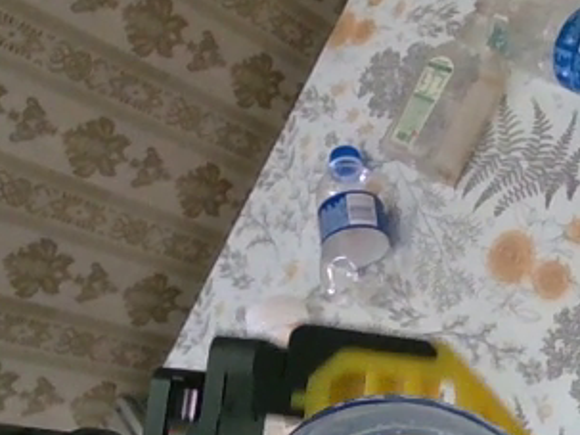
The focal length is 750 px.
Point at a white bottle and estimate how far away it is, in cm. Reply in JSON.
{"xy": [355, 238], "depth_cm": 62.2}
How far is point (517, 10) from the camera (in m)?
0.569
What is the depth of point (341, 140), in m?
0.749
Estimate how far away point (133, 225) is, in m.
0.831
